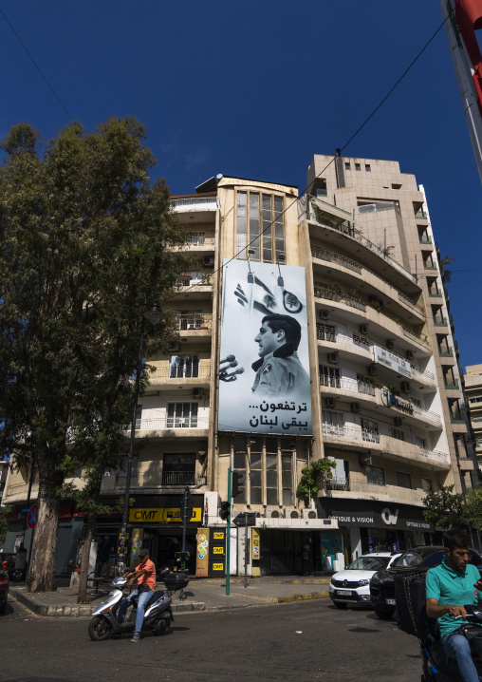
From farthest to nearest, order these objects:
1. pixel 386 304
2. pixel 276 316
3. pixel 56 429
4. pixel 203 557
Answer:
pixel 386 304
pixel 276 316
pixel 203 557
pixel 56 429

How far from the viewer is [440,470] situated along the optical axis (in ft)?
120

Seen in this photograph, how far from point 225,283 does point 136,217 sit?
9975 millimetres

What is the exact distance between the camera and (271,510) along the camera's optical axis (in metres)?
24.3

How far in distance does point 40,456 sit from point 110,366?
382 centimetres

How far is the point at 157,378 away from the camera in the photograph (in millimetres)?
26891

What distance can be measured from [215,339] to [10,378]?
12364 millimetres

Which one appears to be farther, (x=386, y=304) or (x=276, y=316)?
(x=386, y=304)

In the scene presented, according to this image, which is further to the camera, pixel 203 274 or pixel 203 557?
pixel 203 274

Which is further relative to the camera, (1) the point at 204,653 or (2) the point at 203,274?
(2) the point at 203,274

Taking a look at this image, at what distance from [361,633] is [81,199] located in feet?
49.1

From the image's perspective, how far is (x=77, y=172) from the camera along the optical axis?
16.8m

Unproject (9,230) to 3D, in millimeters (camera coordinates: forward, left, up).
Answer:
(16531, 7800, 3716)

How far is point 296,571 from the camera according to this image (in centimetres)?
2478

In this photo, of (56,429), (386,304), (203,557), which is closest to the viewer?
(56,429)

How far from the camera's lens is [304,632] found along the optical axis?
8.45 m

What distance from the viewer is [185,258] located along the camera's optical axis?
794 inches

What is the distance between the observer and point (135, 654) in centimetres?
664

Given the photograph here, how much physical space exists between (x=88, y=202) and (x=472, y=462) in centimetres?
3408

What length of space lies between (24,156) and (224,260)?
524 inches

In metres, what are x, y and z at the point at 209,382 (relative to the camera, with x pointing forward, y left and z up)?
(26.41, 1.71, -2.22)

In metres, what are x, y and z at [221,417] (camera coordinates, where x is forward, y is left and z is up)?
(24.97, 0.99, -3.88)

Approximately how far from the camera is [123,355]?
16.2 meters
